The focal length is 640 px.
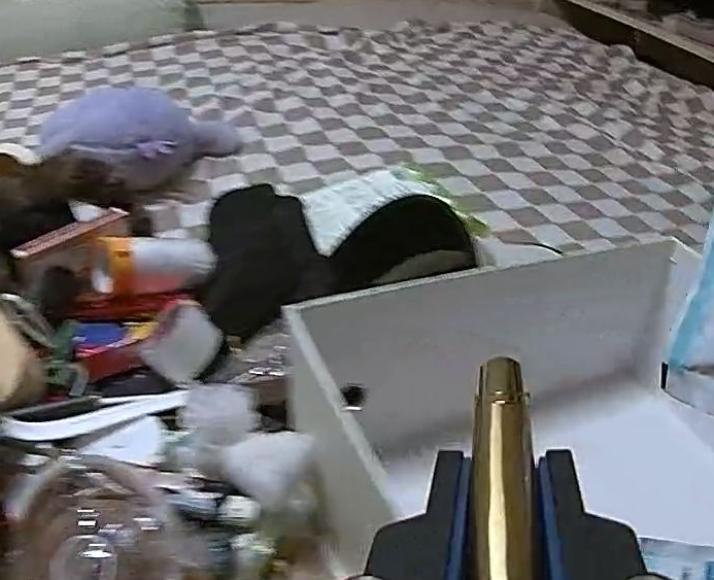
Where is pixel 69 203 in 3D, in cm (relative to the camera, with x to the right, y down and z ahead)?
(-21.5, -6.3, 43.2)

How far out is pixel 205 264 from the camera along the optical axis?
0.447 meters

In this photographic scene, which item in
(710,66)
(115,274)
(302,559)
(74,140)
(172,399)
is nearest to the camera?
(302,559)

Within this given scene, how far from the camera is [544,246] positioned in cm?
58.4

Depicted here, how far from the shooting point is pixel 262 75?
2.964 ft

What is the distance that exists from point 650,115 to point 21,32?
1.095m

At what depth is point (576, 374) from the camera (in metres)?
0.404

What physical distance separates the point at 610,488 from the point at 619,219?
0.388 meters

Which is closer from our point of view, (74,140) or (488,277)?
(488,277)

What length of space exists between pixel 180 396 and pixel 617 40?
4.533ft

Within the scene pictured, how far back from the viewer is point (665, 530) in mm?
315

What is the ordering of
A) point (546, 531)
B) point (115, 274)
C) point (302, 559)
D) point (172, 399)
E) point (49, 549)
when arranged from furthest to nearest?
point (115, 274) > point (172, 399) > point (302, 559) > point (49, 549) > point (546, 531)

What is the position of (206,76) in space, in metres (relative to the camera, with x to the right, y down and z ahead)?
(-0.233, -0.310, 0.886)

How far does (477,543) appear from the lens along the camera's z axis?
0.296ft

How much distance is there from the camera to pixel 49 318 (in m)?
0.389

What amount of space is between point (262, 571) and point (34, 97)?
782 mm

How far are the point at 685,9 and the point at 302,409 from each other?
134.0cm

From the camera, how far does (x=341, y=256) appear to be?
0.450 metres

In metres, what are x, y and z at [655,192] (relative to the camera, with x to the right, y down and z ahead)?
(0.369, -0.126, 0.722)

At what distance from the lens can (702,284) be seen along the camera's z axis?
0.532ft

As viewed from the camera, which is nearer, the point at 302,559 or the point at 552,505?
the point at 552,505

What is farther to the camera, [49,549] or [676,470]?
[676,470]

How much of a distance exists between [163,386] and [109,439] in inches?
2.61
